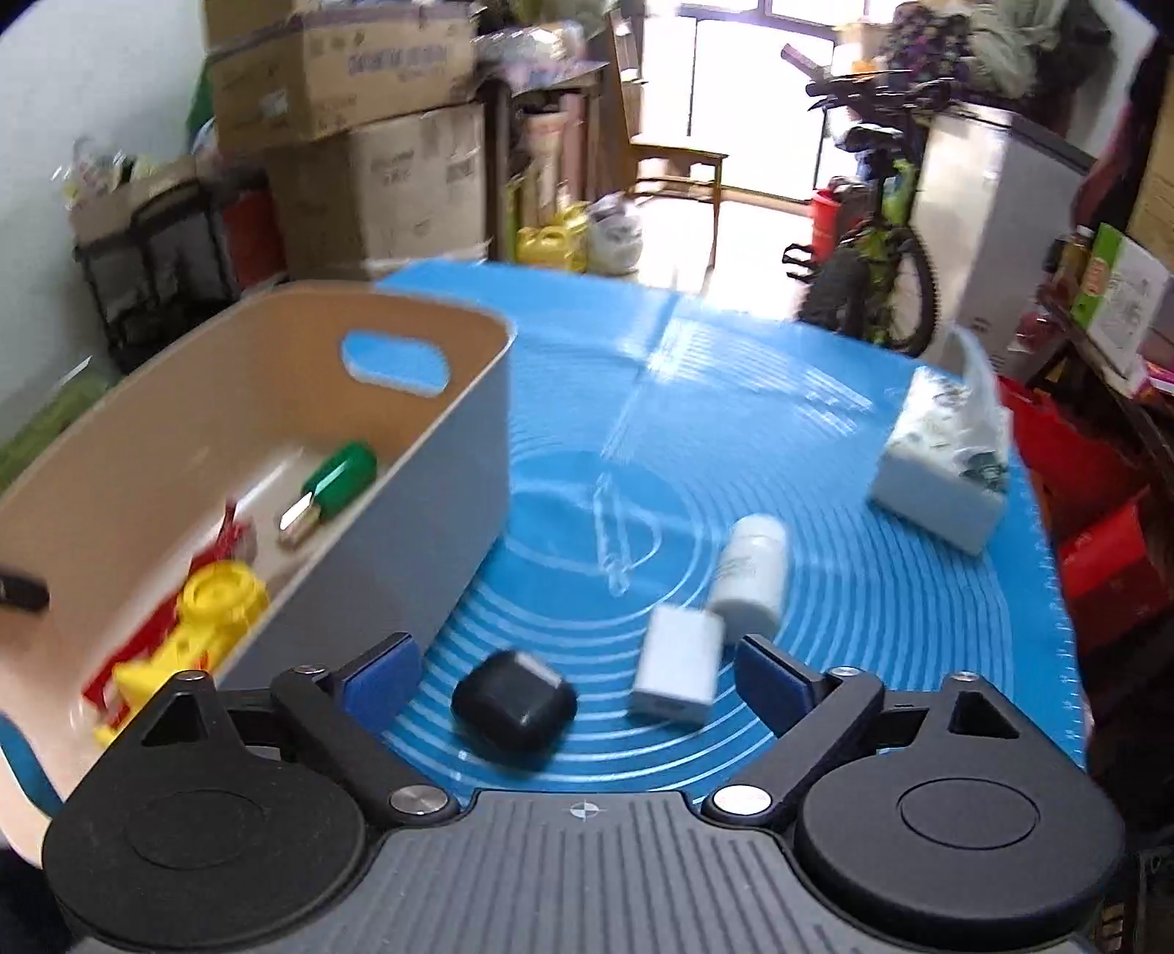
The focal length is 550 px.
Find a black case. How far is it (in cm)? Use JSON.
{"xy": [513, 708], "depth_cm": 22.2}
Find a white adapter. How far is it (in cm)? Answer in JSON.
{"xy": [679, 664], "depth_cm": 23.8}
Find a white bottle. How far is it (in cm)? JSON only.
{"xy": [752, 576], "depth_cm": 25.5}
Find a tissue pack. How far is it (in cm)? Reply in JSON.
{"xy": [946, 470], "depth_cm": 29.3}
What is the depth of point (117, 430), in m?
0.224
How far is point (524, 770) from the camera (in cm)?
22.4
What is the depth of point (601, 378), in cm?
43.7
